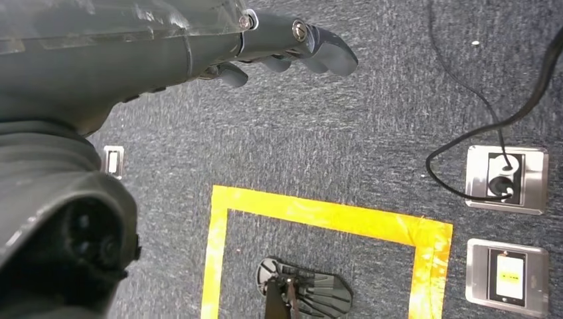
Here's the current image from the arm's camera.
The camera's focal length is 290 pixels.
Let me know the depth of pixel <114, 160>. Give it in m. Maybe 1.07m.
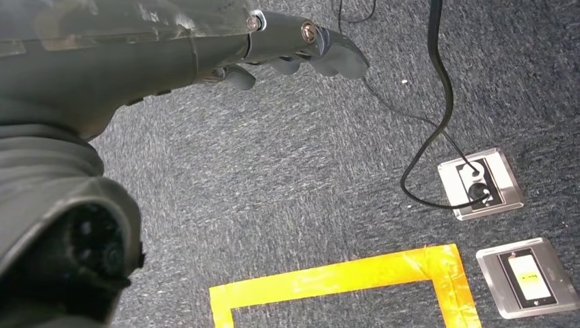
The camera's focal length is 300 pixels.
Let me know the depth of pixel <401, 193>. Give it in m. Maybe 0.62m.
